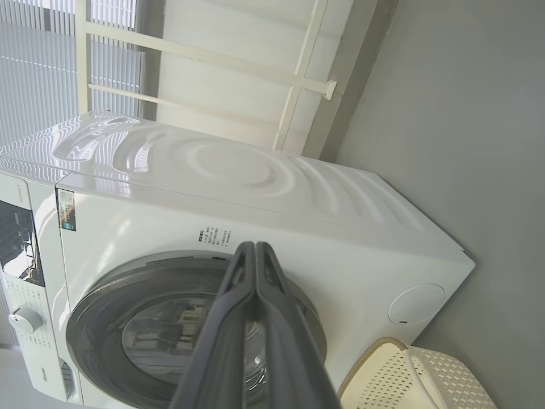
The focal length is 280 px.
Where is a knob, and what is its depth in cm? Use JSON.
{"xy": [24, 319], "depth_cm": 46.7}
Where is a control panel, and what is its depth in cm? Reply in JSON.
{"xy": [16, 239], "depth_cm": 40.1}
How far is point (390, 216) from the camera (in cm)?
52.1
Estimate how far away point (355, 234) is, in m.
0.43
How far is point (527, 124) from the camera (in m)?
0.42
